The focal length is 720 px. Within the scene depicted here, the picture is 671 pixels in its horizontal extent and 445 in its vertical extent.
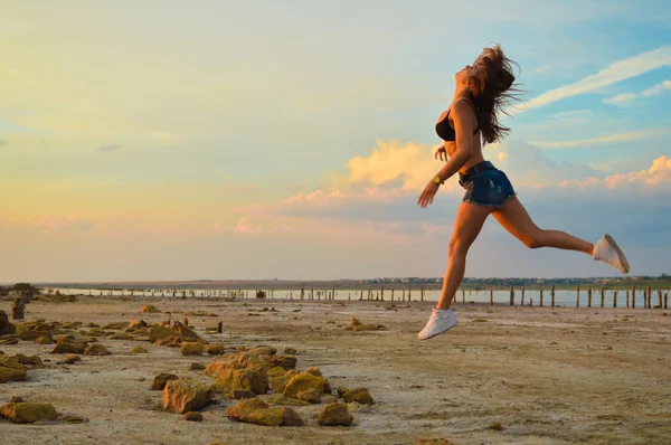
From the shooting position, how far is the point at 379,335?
1803 cm

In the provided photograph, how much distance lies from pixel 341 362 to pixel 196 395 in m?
4.81

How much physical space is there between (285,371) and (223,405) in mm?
1857

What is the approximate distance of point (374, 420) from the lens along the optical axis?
645 centimetres

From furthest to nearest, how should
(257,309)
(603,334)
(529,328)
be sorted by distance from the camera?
(257,309)
(529,328)
(603,334)

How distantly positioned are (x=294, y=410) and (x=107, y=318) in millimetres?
23199

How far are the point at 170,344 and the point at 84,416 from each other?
23.1 ft

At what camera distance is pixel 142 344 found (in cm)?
1365

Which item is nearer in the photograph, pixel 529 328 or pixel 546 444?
pixel 546 444

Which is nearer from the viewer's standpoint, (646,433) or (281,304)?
(646,433)

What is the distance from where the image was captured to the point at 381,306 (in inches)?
2228

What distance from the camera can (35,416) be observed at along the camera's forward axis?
6.08 meters

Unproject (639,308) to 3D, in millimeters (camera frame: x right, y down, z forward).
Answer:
(26972, 7600, 63531)

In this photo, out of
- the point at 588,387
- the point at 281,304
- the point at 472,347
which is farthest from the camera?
the point at 281,304

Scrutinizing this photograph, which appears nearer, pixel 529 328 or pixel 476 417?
pixel 476 417

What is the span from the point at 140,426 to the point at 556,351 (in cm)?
934

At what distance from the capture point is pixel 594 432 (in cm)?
584

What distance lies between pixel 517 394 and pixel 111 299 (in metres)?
65.0

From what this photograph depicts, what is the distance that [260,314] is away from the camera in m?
34.1

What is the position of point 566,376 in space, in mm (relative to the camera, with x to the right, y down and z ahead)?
(3105, 2068, 9617)

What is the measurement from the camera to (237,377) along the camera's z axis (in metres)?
7.78

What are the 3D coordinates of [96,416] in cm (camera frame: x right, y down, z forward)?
(-215, 175, 643)

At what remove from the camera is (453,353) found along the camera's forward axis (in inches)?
494
